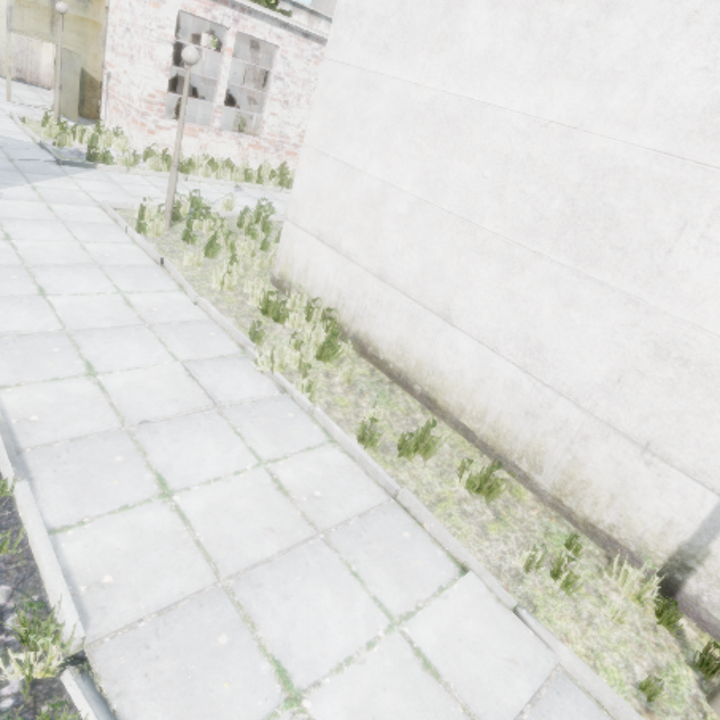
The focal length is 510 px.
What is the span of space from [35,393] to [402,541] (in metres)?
3.98

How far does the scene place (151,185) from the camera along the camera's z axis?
13.0 m

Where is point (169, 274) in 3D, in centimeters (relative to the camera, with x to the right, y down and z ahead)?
(-327, -150, 862)

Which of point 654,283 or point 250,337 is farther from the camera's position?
point 250,337

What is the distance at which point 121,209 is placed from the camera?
10.7 meters

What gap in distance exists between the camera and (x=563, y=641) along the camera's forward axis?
14.9 ft

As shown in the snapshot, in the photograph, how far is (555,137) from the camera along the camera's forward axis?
18.0 feet

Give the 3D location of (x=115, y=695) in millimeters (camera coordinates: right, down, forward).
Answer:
(-1489, 2025, 3207)

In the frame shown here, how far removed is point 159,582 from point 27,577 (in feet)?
2.87

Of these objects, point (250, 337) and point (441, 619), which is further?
point (250, 337)

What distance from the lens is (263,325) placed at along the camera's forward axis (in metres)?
8.02

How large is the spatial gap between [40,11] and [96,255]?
12752 millimetres

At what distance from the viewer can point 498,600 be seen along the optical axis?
15.1 feet

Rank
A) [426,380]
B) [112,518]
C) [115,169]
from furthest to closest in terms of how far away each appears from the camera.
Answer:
[115,169] > [426,380] > [112,518]

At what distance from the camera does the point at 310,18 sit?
168 ft

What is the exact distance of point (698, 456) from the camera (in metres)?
4.98

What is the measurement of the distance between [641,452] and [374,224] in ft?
15.0

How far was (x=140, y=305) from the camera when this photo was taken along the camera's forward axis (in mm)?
7387

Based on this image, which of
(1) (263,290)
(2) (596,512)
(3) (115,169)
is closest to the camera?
(2) (596,512)

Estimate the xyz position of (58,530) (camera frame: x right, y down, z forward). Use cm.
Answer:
(-234, 130, 401)

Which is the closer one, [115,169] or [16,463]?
[16,463]

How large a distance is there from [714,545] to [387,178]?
5786 mm

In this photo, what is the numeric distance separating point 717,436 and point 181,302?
23.0ft
